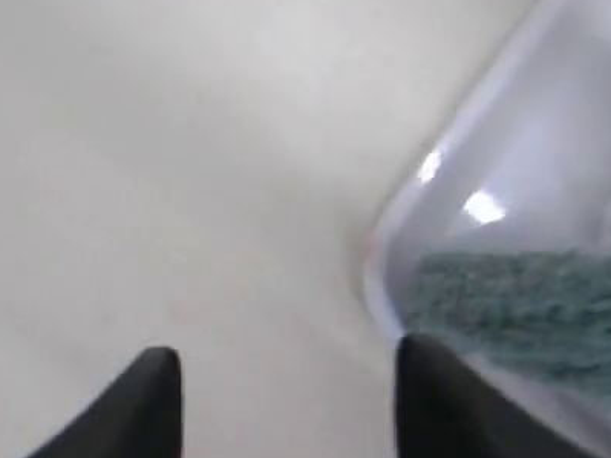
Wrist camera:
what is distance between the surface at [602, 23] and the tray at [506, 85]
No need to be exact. 3 cm.
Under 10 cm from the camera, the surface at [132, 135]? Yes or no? No.
